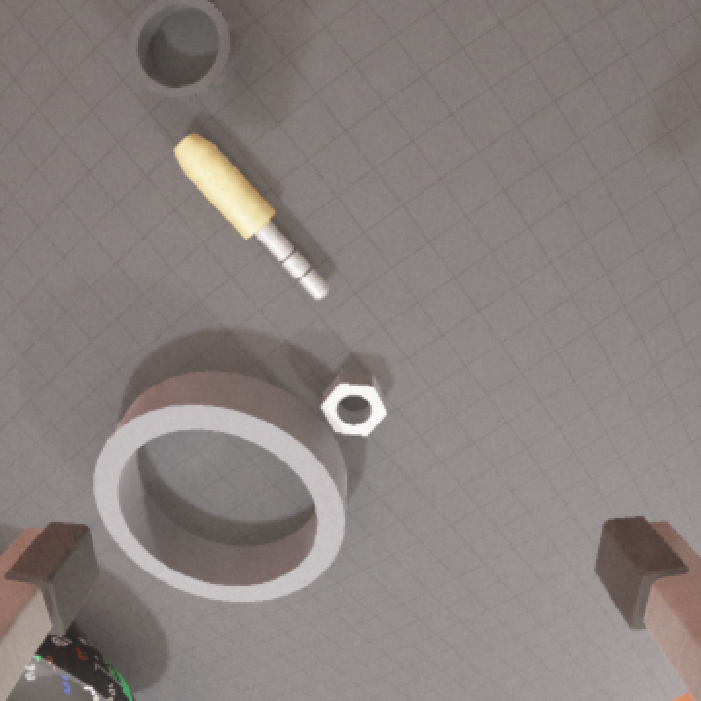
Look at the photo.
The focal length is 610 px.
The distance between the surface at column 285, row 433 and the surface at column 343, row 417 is 2.6 centimetres.
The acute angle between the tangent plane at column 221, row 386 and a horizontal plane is 90°.
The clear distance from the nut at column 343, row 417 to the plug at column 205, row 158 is 3.0 centimetres.
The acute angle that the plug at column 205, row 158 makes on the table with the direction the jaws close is 50°.
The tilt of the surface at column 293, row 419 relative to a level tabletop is 90°.
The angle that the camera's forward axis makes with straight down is 25°.
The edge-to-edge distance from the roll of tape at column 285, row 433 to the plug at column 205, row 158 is 3.9 centimetres.
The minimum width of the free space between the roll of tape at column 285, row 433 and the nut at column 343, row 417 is 0.6 centimetres.
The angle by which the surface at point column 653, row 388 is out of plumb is 90°.
